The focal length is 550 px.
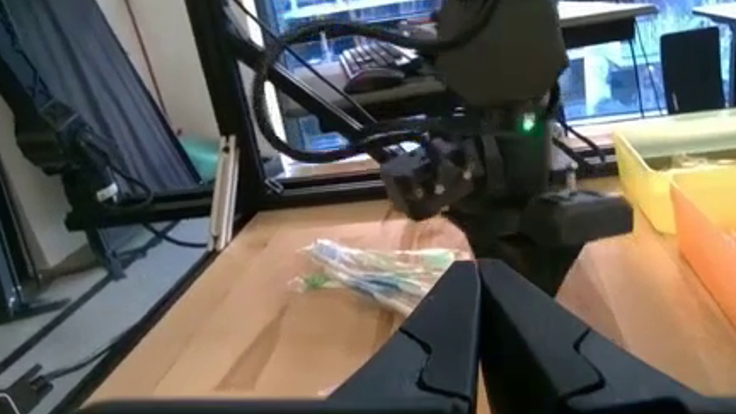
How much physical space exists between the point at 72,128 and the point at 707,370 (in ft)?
2.615

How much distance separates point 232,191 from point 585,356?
2.235ft

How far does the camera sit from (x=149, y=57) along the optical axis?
11.164ft

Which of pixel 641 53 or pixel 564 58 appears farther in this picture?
pixel 641 53

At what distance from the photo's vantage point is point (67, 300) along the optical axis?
2.551 meters

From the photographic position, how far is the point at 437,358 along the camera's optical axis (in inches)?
2.58

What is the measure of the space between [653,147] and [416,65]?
591mm

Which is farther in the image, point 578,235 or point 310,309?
point 310,309

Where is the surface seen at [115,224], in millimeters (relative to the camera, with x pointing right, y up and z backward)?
(-353, -23, -823)

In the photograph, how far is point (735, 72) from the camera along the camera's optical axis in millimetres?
2483

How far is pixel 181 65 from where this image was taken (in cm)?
338.3

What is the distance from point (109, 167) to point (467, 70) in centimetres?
71.5

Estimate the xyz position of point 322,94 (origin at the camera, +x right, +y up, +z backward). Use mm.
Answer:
(-57, 148, -729)

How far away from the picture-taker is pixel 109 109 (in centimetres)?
289.2

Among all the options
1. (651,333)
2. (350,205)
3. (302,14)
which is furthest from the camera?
(302,14)

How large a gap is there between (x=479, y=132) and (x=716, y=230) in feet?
0.635

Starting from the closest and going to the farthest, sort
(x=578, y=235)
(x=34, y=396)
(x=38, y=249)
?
(x=578, y=235) → (x=34, y=396) → (x=38, y=249)

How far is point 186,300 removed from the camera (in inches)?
22.37

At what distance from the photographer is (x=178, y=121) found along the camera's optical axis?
350.4cm

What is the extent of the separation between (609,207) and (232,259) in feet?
1.496

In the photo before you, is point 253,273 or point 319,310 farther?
point 253,273

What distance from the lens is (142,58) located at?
3.412 meters

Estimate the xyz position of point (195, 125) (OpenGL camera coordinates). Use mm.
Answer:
(-1044, 504, -3494)
